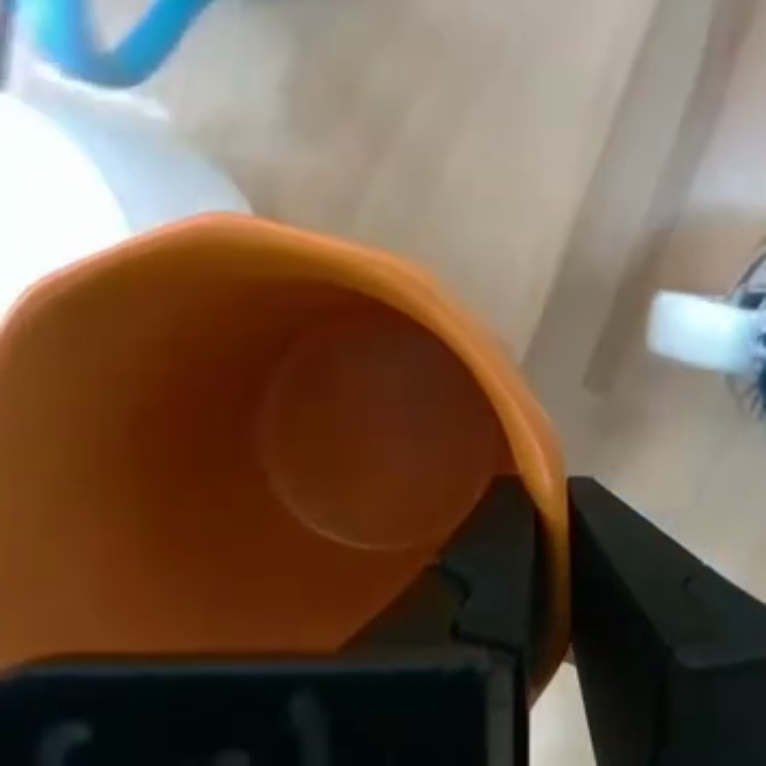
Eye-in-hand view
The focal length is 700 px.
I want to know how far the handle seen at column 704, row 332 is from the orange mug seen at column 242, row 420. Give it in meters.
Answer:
~0.11 m
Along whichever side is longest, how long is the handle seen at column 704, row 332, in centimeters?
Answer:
Approximately 3 cm.
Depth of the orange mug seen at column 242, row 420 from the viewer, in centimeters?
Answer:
I'd say 16 cm.
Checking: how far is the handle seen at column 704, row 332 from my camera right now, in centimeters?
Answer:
18 cm, roughly.
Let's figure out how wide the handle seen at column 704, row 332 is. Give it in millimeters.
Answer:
That'd be about 17 mm.
